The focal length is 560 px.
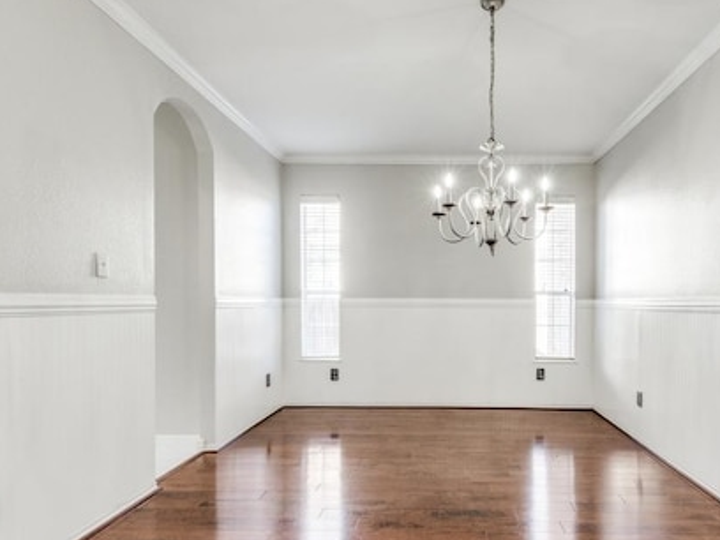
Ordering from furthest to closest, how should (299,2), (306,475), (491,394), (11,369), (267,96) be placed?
(491,394) → (267,96) → (306,475) → (299,2) → (11,369)

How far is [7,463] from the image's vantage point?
7.77 ft

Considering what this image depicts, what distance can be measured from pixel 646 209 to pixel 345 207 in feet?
10.1

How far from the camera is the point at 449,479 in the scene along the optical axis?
3417mm

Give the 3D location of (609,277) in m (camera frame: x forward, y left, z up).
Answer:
(5.09, -2.41, -0.07)

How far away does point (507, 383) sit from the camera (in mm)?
5736

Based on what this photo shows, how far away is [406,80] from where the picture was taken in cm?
399

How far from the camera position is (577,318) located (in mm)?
5635

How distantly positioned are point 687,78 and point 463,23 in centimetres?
157

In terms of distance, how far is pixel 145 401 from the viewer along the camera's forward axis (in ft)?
10.9

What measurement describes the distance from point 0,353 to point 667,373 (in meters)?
3.78

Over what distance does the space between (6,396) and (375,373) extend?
397 cm

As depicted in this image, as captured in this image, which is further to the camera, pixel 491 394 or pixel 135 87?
pixel 491 394

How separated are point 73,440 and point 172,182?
2.34 m

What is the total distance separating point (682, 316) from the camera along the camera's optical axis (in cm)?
341

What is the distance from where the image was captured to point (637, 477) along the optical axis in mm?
3305

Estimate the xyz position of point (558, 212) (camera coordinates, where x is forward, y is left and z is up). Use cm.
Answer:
(577, -214, 61)

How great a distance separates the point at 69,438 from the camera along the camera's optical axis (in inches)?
107

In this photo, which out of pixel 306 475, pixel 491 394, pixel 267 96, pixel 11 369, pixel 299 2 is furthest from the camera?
pixel 491 394

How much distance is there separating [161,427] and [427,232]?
3.16m

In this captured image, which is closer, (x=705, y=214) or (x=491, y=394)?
(x=705, y=214)

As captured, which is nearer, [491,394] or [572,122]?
[572,122]

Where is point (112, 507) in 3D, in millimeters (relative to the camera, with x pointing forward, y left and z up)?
(3008, 1272, -1244)
